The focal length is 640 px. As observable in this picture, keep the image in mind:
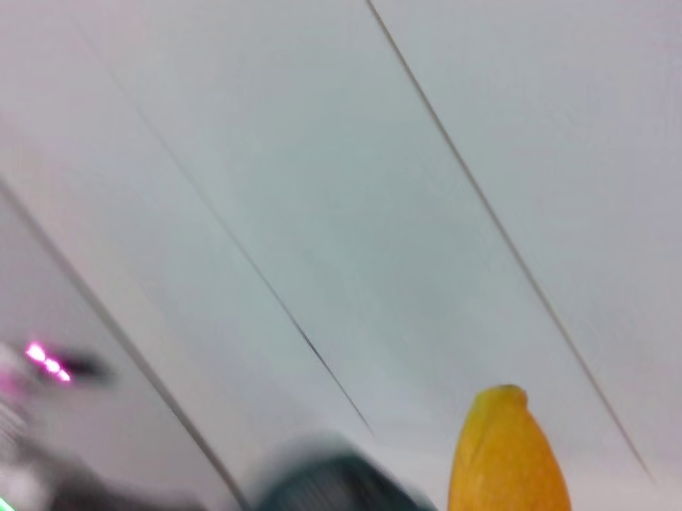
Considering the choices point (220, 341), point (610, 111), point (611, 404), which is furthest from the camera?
point (220, 341)

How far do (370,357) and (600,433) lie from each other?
9.61 inches

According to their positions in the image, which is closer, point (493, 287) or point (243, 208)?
point (493, 287)

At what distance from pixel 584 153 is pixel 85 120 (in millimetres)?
630

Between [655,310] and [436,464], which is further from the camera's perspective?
[436,464]

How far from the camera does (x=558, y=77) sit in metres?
0.361

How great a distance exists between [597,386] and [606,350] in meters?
0.041

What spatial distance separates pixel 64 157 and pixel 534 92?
28.64 inches

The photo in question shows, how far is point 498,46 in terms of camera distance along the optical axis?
0.371 m

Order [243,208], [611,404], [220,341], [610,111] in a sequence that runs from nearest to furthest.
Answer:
[610,111], [611,404], [243,208], [220,341]

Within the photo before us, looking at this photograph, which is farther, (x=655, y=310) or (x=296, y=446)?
(x=296, y=446)

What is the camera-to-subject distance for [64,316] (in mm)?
1294

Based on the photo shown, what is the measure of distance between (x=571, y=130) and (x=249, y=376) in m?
0.670

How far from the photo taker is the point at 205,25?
52.1 cm

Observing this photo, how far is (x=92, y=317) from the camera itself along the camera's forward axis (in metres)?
1.304

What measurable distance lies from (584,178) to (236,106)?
1.020 ft

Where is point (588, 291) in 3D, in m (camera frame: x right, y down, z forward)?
(0.162, 0.023, 0.438)

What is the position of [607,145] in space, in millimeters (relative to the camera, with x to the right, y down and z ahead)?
(147, -63, 367)

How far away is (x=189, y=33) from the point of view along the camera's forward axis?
54.2cm

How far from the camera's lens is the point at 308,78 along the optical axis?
1.580 feet

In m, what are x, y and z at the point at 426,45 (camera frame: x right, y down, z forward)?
(0.048, -0.130, 0.398)

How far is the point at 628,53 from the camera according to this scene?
0.331 metres

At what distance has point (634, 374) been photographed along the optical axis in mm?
455
